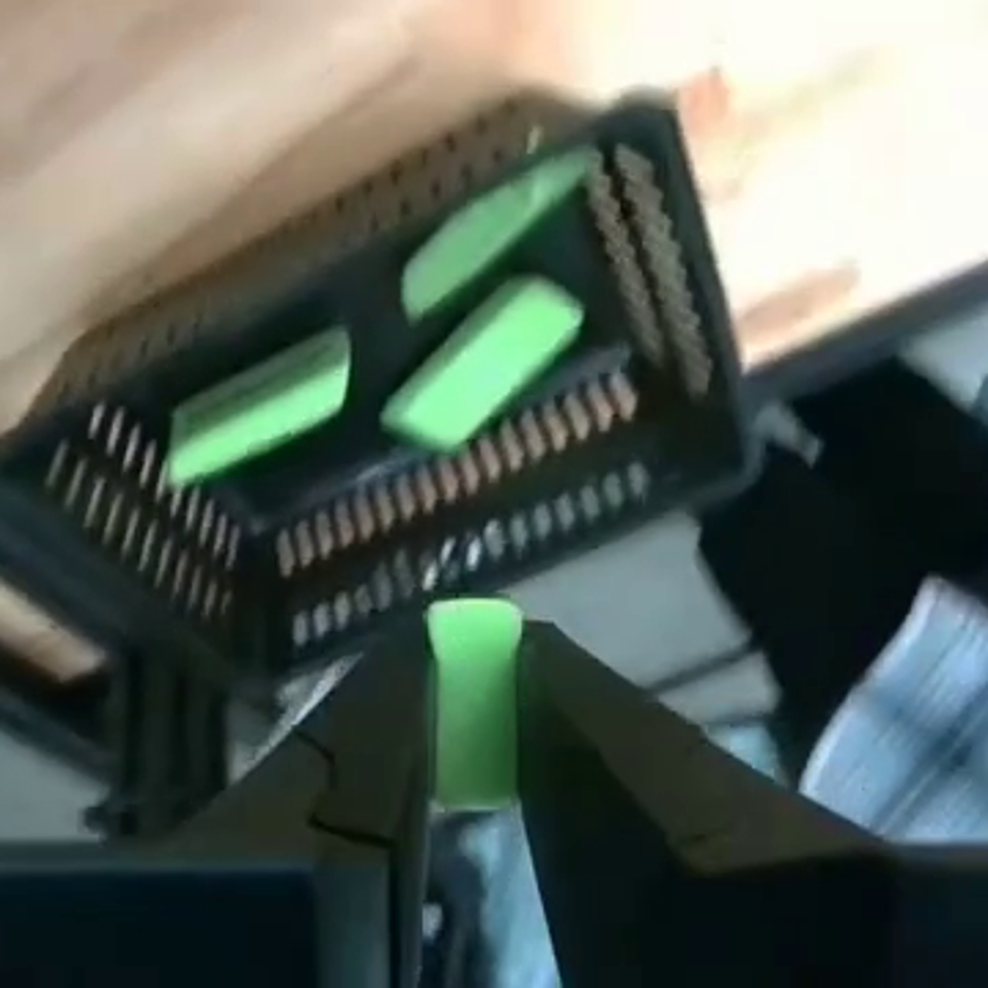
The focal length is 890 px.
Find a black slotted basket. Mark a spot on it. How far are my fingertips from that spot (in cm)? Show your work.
Where the fingertips would meet: at (469, 657), depth ≈ 11.0 cm
Black slotted basket: at (358, 525), depth ≈ 26.6 cm
Forward = object depth - fingertip depth = 26.6 - 11.0 = 15.6 cm
Right of the fingertips ≈ -1.9 cm
Down from the fingertips ≈ -1.2 cm
Distance = √(forward² + right² + down²) = √(15.6² + (-1.9)² + (-1.2)²) = 15.8 cm
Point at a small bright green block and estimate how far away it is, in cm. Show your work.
Pixel: (473, 627)
Edges: (474, 599), (474, 808)
Span in the image = 808 - 599 = 209 px
Actual span ≈ 2.2 cm
Depth = focal length × actual span / span in the image = 890 × 2.2 / 209 = 9.4 cm
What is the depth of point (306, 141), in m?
0.201
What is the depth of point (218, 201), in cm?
20.8
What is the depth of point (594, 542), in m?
0.235
